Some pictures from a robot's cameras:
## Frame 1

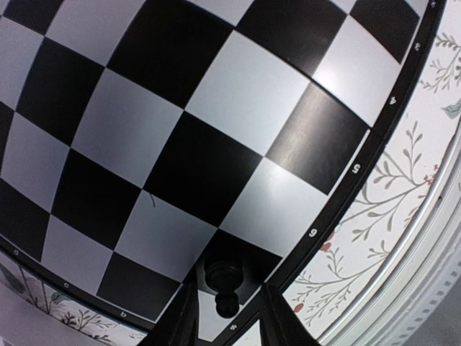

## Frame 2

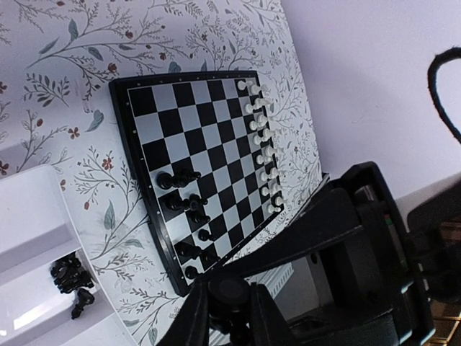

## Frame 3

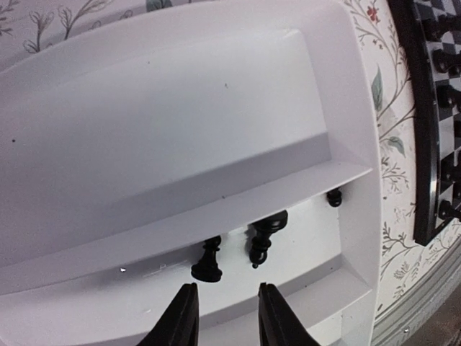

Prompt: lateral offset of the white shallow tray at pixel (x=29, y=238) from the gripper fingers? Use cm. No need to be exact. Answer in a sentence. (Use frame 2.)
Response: Measured left/right from the fingertips, the white shallow tray at pixel (x=29, y=238) sits 19 cm left.

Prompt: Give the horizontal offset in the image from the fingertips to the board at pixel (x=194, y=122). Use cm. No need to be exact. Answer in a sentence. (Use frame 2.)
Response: The side-to-side move that centers the gripper on the board at pixel (x=194, y=122) is 5 cm left.

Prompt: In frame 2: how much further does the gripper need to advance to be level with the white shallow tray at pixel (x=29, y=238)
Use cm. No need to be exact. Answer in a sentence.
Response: The remaining forward travel before the fingers are even with the white shallow tray at pixel (x=29, y=238) is 6 cm.

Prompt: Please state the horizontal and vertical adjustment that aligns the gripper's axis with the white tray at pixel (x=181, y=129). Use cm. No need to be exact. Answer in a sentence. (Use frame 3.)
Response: The planar move that aligns the end effector with the white tray at pixel (x=181, y=129) is 2 cm left and 6 cm up.

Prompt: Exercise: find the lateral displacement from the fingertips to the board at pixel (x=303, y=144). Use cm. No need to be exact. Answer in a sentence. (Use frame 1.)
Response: The left-right offset of the board at pixel (x=303, y=144) with respect to the end effector is 3 cm right.

